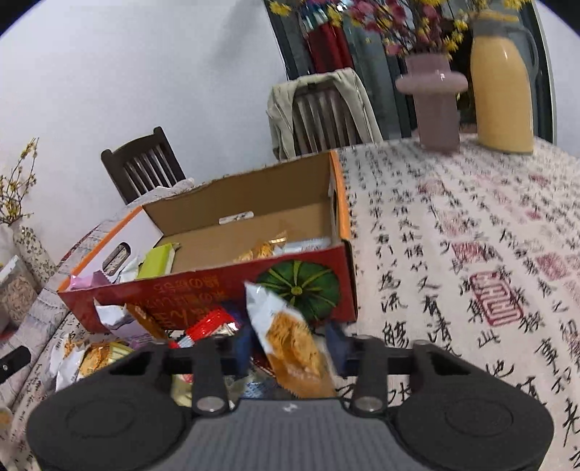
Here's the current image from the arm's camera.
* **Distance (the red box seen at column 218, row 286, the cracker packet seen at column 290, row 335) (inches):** 3.2
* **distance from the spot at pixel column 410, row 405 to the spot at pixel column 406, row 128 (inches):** 85.2
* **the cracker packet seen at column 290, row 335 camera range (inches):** 4.6
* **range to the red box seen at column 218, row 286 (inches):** 7.1
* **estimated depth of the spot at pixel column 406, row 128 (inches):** 68.6
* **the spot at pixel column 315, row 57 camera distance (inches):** 44.6
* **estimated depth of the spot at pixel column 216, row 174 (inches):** 65.3
